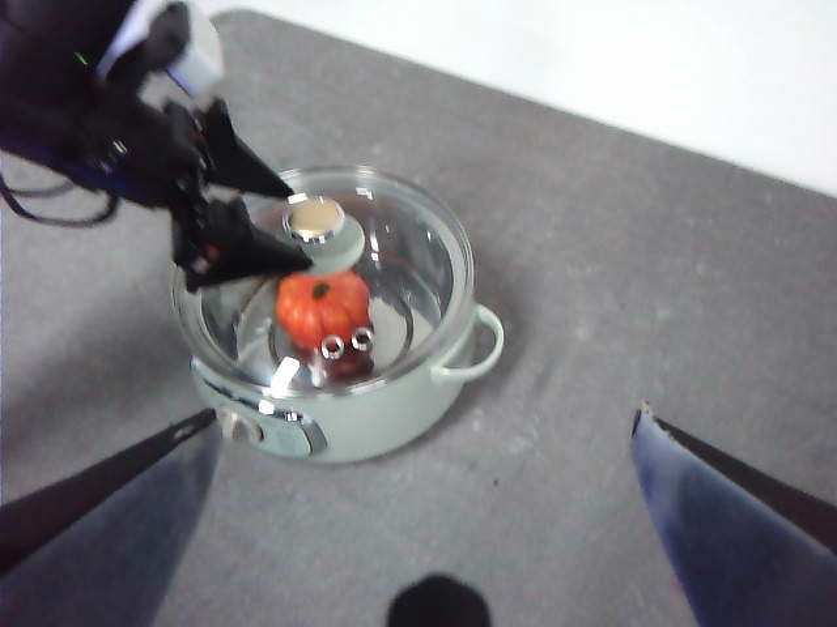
The side offset from the fingertips to the pumpkin at <322, 302> works out to 88 mm to the left.
The pumpkin at <322, 302> lies ahead of the gripper tips, along the gripper axis, by 347 mm.
